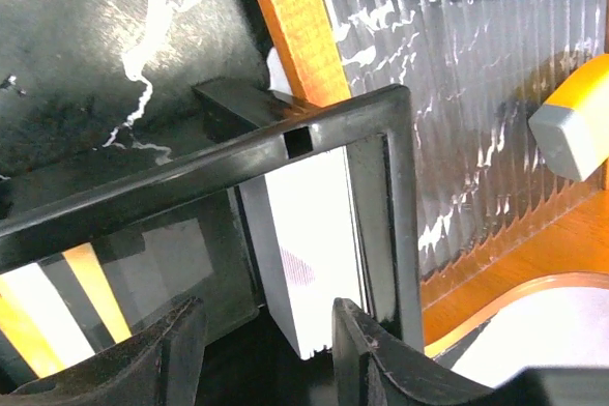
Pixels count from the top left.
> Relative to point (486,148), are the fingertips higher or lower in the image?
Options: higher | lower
lower
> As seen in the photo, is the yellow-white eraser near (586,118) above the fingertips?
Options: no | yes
yes
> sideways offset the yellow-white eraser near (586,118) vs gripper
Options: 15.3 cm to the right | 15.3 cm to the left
15.3 cm to the right
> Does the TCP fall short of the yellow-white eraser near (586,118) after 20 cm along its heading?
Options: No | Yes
No
